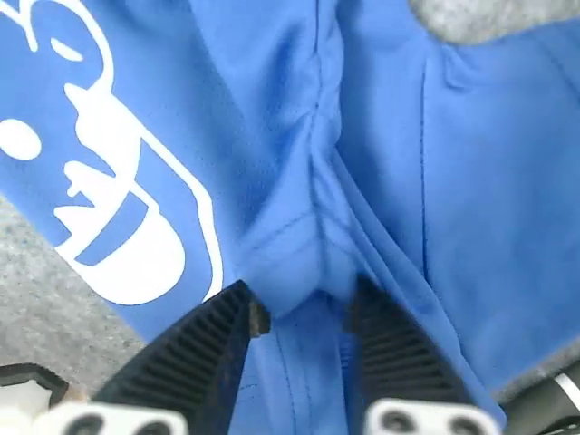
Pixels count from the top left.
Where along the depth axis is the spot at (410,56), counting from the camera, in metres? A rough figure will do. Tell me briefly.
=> The spot at (410,56) is at a depth of 0.11 metres.
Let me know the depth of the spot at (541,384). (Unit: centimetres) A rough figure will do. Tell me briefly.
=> The distance from the camera to the spot at (541,384) is 17 centimetres.
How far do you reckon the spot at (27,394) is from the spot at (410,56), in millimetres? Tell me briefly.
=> Straight-line distance, the spot at (27,394) to the spot at (410,56): 189 millimetres.
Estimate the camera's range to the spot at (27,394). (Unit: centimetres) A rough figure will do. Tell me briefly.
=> The spot at (27,394) has a depth from the camera of 16 centimetres.
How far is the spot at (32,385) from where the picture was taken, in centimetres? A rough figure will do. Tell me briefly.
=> Along the camera's viewing axis, the spot at (32,385) is 17 centimetres out.
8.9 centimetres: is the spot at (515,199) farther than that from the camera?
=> yes
